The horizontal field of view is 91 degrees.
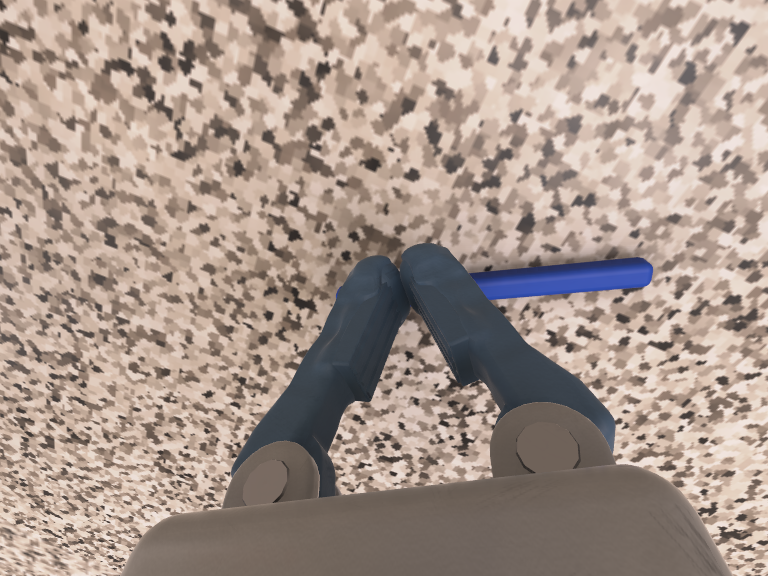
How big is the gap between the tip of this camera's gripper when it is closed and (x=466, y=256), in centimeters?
3.9

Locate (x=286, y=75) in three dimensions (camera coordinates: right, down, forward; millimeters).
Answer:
(-32, -71, 126)

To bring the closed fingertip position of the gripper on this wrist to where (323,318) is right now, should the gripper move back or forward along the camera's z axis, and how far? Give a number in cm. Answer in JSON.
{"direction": "forward", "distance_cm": 4.8}

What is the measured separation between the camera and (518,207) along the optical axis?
14.0 centimetres

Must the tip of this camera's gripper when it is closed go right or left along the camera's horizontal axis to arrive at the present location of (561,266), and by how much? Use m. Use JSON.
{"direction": "right", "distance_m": 0.061}

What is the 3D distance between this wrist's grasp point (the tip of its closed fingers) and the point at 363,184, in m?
0.042

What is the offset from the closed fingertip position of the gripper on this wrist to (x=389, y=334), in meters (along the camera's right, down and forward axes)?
(-0.005, 0.017, -0.014)

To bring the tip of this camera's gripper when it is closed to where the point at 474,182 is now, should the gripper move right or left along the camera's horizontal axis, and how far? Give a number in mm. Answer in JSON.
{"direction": "right", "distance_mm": 26}

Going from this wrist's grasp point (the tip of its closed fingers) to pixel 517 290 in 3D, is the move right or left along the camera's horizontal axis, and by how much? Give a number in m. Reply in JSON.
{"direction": "right", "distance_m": 0.044}

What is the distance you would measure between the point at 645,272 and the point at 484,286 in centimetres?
5.7

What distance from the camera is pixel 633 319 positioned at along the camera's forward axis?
0.157 metres

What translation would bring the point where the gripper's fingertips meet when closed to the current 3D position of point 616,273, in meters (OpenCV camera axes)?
(0.078, -0.001, 0.015)

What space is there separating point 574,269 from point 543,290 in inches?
0.53

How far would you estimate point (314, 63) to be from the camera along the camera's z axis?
0.407 ft

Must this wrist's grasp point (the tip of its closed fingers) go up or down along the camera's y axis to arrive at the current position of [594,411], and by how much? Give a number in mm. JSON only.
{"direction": "down", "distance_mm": 25}

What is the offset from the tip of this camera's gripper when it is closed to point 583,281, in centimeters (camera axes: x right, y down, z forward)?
(6.7, 0.2, 1.8)

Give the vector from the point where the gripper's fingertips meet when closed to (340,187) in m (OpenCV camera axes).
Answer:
(-0.023, -0.034, 0.019)

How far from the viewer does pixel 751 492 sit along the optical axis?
0.649ft

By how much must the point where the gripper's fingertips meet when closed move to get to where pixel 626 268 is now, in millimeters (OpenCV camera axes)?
(81, -3, 15)
